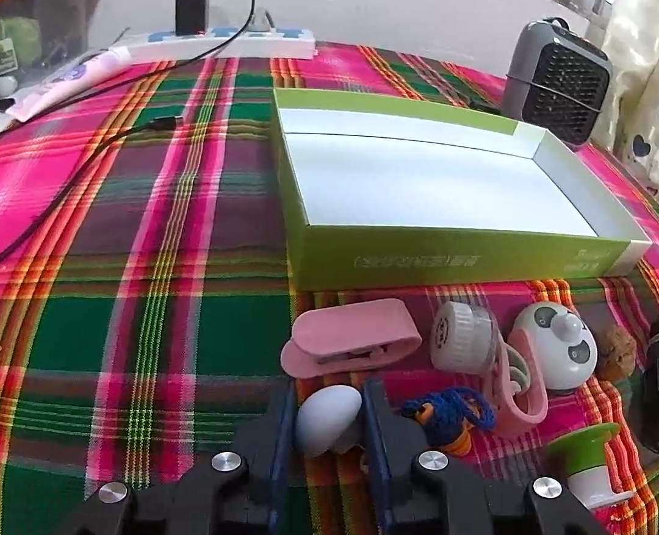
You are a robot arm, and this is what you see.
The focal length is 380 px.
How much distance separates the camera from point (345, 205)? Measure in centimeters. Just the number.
20.0

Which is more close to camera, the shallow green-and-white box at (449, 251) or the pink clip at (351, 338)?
pink clip

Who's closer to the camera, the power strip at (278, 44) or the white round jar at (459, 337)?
white round jar

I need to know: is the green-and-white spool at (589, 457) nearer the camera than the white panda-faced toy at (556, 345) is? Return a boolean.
True

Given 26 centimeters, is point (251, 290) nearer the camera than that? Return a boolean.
True

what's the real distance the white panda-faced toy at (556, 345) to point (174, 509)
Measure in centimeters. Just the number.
15.1

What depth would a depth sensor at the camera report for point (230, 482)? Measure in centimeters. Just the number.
6.8

